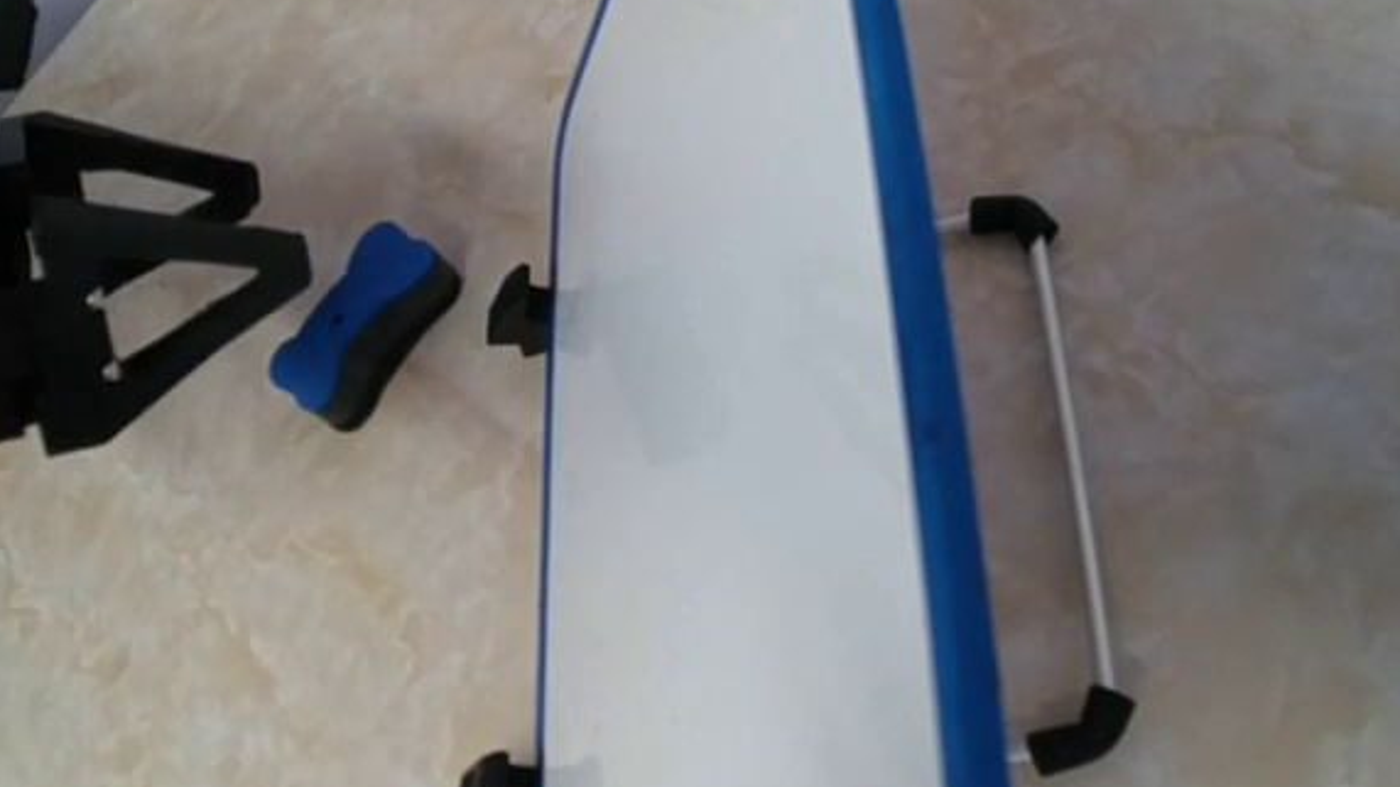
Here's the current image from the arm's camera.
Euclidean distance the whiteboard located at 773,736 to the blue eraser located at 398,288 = 28.5 centimeters
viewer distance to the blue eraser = 41.5 centimeters
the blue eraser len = 6.9 centimeters
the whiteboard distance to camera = 16.1 centimeters
